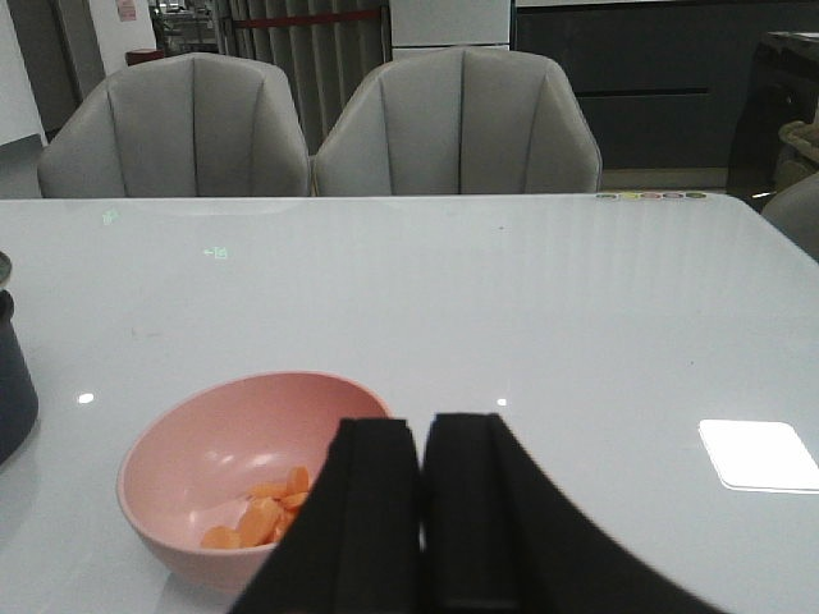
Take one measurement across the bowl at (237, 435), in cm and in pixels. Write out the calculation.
Real span ≈ 13.3 cm
Edge pixels: (155, 555), (307, 372)
Apparent span = √((307 - 155)² + (555 - 372)²) = 238 px
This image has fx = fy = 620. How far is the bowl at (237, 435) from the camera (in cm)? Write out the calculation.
Depth = focal length × real span / apparent span = 620 × 13.3 / 238 = 34.6 cm
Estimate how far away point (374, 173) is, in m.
1.085
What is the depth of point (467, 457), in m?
0.102
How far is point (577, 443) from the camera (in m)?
0.399
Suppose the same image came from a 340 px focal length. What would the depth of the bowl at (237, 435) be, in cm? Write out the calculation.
Depth = focal length × real span / apparent span = 340 × 13.3 / 238 = 19.0 cm
